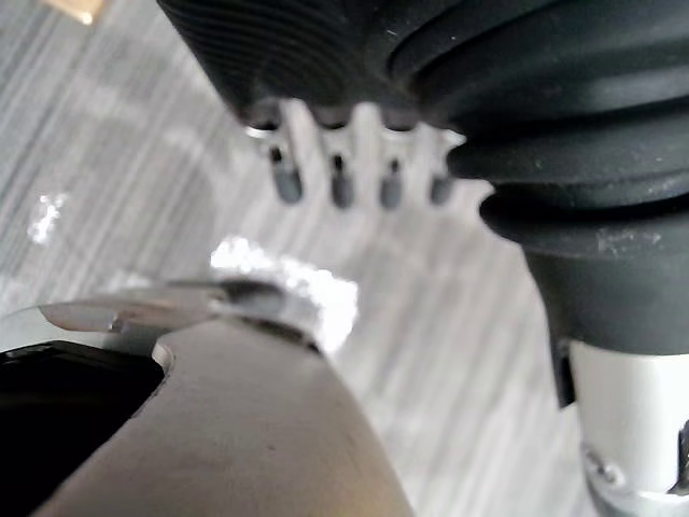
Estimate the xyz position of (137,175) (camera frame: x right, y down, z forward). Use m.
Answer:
(-0.342, -0.145, 0.512)

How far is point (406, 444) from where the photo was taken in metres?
0.661

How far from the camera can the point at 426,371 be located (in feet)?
2.180

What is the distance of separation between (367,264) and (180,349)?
1.640 feet

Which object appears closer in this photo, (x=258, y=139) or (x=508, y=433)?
(x=258, y=139)

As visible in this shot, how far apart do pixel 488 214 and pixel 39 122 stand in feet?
2.193

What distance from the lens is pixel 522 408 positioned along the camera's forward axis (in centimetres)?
74.7

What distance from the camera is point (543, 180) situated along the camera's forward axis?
2.33 inches

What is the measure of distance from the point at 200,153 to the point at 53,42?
9.94 inches

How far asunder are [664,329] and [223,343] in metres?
0.134

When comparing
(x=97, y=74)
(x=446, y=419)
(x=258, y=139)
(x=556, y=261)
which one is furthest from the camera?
(x=446, y=419)

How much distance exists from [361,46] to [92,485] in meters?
0.093

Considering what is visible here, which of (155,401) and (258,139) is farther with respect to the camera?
(258,139)

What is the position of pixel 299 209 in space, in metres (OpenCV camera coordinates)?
(-0.097, -0.103, 0.576)

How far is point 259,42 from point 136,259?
0.552 m

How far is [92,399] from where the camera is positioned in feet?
0.466

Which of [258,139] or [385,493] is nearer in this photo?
[385,493]

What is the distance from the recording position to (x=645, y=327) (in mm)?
62

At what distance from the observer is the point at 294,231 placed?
0.576 m

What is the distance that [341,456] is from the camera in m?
0.081

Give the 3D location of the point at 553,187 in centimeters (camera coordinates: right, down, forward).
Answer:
(3.7, -1.5, 6.1)

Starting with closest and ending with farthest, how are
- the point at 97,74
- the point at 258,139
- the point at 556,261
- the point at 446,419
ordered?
1. the point at 556,261
2. the point at 258,139
3. the point at 97,74
4. the point at 446,419

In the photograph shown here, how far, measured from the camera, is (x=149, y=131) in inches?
20.16
